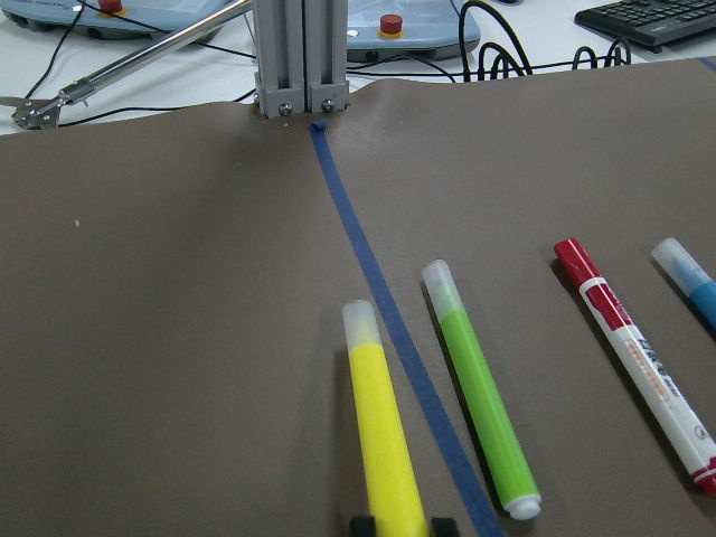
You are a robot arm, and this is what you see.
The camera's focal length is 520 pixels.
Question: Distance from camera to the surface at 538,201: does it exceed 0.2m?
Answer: Yes

